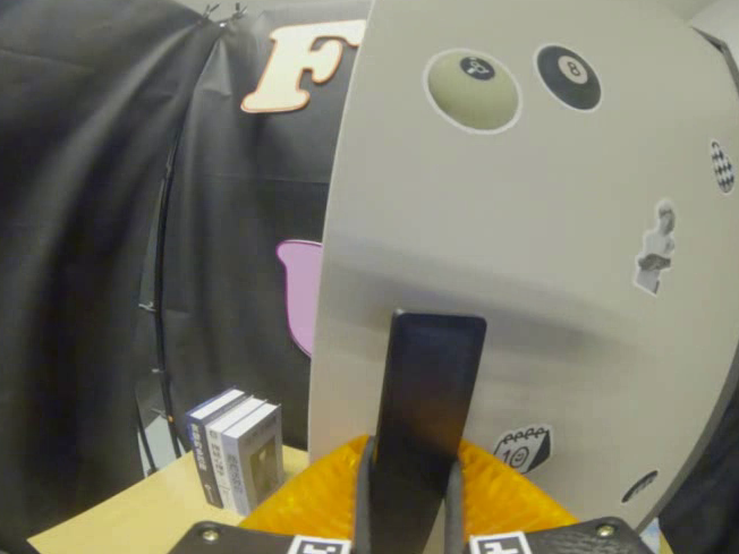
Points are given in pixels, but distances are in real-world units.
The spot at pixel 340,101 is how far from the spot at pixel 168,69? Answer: 19.0 inches.
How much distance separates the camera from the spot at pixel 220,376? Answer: 33.3 inches.
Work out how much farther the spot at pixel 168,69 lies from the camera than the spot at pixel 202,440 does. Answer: 5.6 inches.
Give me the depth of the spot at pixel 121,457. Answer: 29.3 inches.
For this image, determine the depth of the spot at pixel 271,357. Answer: 31.7 inches.
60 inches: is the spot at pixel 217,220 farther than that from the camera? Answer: No.
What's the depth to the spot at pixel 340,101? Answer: 28.0 inches.
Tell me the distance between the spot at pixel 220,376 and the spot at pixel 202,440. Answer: 12.4 inches.
